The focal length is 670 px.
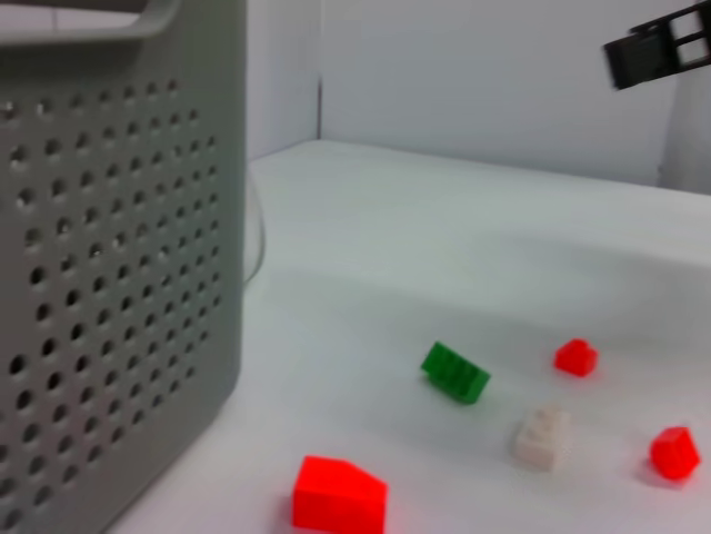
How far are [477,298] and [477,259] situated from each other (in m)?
0.068

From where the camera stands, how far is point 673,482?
10.60 inches

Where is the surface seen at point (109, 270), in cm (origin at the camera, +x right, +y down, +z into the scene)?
(-6.9, 0.0, 19.6)

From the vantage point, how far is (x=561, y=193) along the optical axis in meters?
0.666

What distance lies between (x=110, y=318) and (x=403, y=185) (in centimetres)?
49.4

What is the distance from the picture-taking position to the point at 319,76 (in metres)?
0.825

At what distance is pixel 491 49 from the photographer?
75.0 centimetres

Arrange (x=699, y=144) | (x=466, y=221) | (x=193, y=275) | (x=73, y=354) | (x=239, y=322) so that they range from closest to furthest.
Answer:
(x=73, y=354), (x=193, y=275), (x=239, y=322), (x=466, y=221), (x=699, y=144)

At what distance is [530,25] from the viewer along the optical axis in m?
0.729

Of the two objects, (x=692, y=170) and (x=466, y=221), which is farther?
(x=692, y=170)

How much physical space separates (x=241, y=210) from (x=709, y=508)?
21.0 cm

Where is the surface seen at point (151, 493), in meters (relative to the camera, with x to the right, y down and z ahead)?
(-0.071, 0.081, 0.248)

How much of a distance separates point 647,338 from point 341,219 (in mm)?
259

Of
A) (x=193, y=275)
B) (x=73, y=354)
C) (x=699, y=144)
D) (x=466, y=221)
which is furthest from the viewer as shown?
(x=699, y=144)

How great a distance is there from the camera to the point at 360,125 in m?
0.831

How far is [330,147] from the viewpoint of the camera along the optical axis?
2.663 feet

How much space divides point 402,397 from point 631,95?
1.780ft

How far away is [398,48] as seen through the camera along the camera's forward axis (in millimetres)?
784

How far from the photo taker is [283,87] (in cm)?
75.7

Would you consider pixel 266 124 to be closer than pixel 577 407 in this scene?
No

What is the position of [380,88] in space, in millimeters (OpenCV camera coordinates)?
(38, -217, 807)

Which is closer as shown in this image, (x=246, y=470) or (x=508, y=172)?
(x=246, y=470)

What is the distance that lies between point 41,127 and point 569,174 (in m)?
0.685
